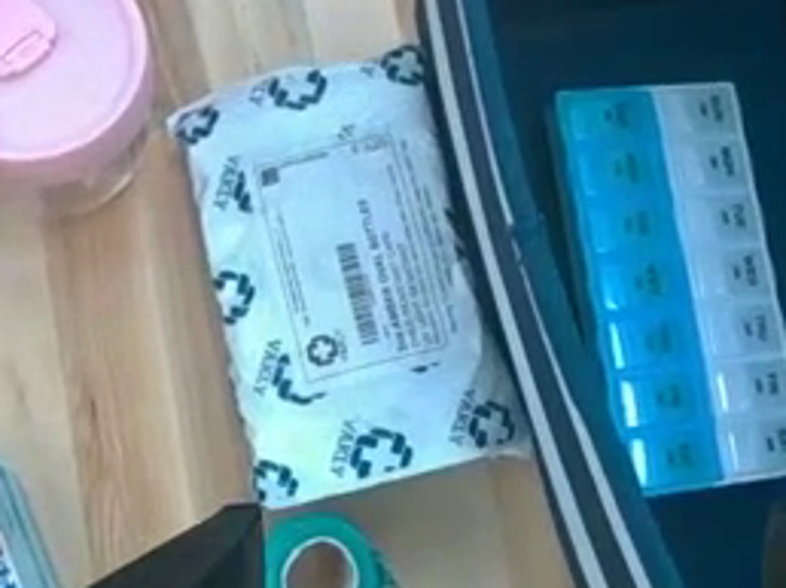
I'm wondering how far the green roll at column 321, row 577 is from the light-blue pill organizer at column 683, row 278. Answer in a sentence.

The direct distance between the light-blue pill organizer at column 683, row 278 and the green roll at column 321, row 577 works out to 0.207 m.

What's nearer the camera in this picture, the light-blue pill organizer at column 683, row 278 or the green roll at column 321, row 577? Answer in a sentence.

In this photo, of the light-blue pill organizer at column 683, row 278 and the green roll at column 321, row 577, the one closer to the camera is the green roll.

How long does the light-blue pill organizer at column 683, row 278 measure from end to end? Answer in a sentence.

The object referred to as the light-blue pill organizer at column 683, row 278 is roughly 0.186 m long.

